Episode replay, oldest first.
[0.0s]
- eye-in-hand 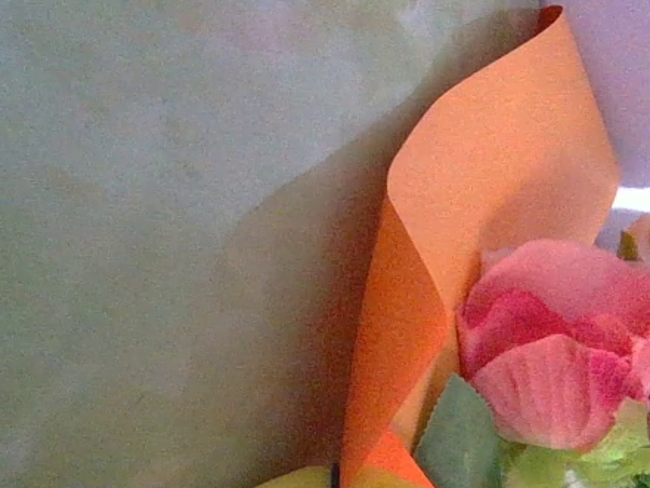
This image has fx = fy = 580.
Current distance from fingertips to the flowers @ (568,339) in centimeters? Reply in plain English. I'd put it at 6.3 centimetres.
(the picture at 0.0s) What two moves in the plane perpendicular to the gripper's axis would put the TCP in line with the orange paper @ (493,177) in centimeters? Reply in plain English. Roughly 3.8 centimetres to the right and 2.4 centimetres up.
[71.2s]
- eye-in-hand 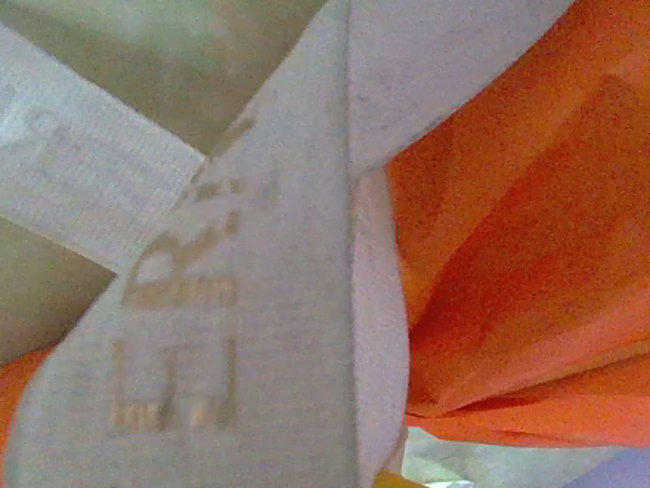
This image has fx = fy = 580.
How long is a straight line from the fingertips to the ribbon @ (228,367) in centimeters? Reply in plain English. About 4.5 centimetres.
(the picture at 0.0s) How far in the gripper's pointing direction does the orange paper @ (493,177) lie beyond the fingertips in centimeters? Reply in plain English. 7.1 centimetres ahead.
